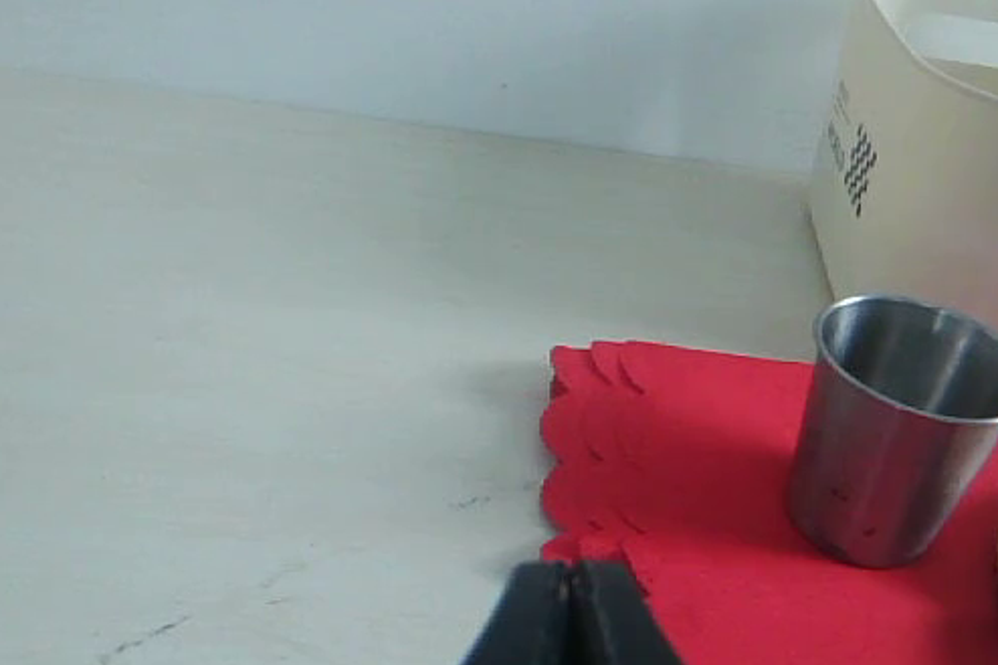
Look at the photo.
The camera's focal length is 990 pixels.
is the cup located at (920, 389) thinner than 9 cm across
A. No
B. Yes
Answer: B
